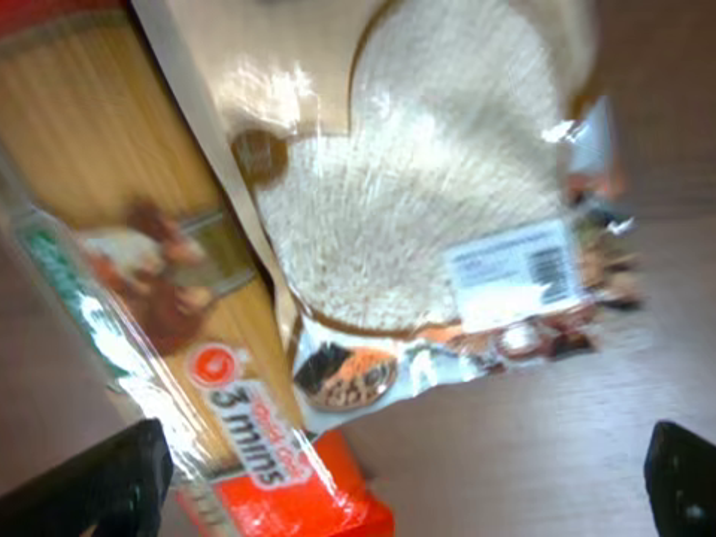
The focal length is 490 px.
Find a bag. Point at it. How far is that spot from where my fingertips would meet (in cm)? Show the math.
Where the fingertips would meet: pixel (408, 445), depth ~ 9.5 cm
Bag: pixel (66, 142), depth ~ 16.9 cm
Ahead = object depth - fingertip depth = 16.9 - 9.5 = 7.4 cm
Right of the fingertips ~ -12.0 cm
Down from the fingertips ~ -7.9 cm
Total distance = sqrt(ahead**2 + right**2 + down**2) = sqrt(7.4**2 + (-12.0)**2 + (-7.9)**2) = 16.2 cm
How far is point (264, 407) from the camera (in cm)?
20.4
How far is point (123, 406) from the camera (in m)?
0.205
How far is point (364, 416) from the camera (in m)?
0.240
